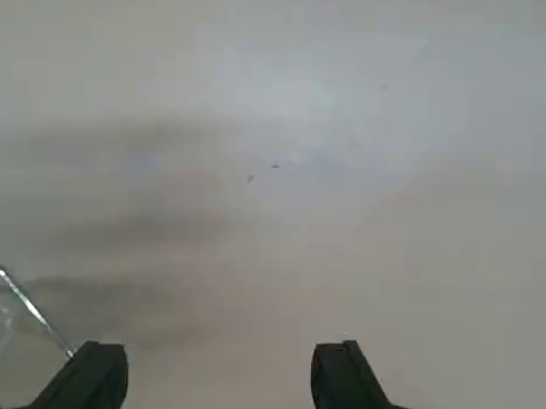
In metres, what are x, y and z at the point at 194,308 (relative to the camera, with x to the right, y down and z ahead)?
(-0.095, 0.126, 0.525)

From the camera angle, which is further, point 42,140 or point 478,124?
point 478,124

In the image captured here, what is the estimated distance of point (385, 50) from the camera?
1.633ft

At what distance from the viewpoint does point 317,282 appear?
1.773 feet

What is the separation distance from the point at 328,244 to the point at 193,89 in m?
0.239

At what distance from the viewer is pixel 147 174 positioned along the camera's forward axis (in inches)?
19.24

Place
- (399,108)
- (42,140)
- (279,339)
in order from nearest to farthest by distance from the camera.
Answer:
1. (42,140)
2. (399,108)
3. (279,339)

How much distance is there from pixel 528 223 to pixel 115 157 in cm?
50.7

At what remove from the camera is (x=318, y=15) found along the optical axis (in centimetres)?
48.1

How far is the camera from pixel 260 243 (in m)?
0.522

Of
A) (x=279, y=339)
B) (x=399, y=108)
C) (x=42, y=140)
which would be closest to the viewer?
(x=42, y=140)

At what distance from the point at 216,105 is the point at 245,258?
181 mm

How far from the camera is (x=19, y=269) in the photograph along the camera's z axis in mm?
487

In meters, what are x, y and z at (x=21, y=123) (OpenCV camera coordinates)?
(-0.272, -0.088, 0.459)

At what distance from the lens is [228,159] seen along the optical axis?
1.635 ft

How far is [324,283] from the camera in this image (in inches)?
21.33

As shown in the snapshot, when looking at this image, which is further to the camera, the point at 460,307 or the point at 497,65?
the point at 460,307

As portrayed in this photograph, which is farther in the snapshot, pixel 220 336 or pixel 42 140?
pixel 220 336

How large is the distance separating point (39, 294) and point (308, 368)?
34.0 cm

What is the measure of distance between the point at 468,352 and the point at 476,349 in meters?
0.012

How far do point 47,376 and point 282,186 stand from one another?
366 millimetres

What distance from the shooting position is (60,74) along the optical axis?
45.6 cm

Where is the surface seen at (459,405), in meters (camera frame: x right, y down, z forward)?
(0.253, 0.273, 0.603)
